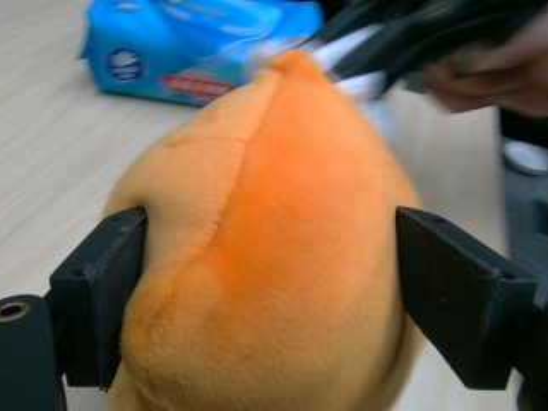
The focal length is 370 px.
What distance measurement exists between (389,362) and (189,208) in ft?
0.191

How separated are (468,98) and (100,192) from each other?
0.754 feet

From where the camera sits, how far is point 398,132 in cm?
34.6

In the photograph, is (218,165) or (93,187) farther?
(93,187)

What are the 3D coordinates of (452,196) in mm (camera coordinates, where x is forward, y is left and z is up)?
(298, -135, 7)

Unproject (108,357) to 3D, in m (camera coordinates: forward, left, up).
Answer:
(0.070, 0.032, -0.030)

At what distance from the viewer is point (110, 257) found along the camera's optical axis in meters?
0.068

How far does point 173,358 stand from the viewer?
69 mm

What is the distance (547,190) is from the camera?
4.597ft

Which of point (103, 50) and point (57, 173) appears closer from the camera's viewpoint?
point (57, 173)

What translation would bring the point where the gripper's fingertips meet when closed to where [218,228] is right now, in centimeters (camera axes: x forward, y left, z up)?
(-3.5, 1.0, 0.3)

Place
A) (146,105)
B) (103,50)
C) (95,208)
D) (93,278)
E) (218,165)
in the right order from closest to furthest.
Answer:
(93,278)
(218,165)
(95,208)
(103,50)
(146,105)

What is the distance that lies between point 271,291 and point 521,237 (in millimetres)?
1378

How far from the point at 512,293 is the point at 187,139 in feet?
0.242

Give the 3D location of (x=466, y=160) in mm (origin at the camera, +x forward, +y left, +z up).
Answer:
(334, -163, 39)

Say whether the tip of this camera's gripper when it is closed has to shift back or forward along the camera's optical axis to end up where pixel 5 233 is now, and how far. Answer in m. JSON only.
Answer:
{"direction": "forward", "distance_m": 0.092}

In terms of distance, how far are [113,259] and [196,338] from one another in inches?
0.87

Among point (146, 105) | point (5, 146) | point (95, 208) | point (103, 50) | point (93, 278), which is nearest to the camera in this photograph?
point (93, 278)

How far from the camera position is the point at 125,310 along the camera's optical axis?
0.075m

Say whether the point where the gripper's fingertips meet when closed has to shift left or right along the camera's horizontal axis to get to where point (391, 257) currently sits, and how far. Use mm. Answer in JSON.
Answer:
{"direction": "right", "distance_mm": 30}

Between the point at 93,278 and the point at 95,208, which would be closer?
the point at 93,278

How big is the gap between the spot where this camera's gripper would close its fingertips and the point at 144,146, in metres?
0.198

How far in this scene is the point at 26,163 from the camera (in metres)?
0.246

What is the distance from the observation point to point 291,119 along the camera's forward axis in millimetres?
91

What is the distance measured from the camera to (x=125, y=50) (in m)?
0.284

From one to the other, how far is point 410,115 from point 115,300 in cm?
35.4

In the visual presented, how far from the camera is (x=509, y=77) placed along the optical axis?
0.198 metres
